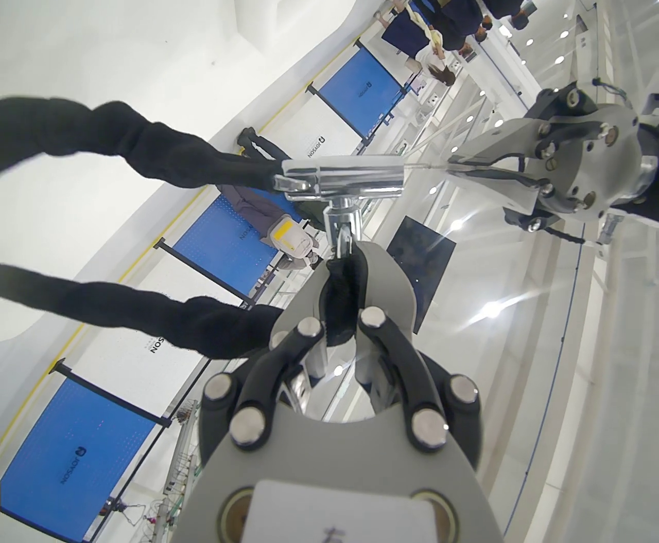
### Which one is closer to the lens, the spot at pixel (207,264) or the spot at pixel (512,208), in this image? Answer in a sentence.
The nearer to the camera, of the spot at pixel (207,264) and the spot at pixel (512,208), is the spot at pixel (512,208).

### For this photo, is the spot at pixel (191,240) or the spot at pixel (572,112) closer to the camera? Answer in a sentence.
Looking at the spot at pixel (191,240) and the spot at pixel (572,112), what sits nearer the lens is the spot at pixel (572,112).

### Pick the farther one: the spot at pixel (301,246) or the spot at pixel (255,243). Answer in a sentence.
Ranking the spot at pixel (301,246) and the spot at pixel (255,243) by depth, the farther comes out as the spot at pixel (255,243).

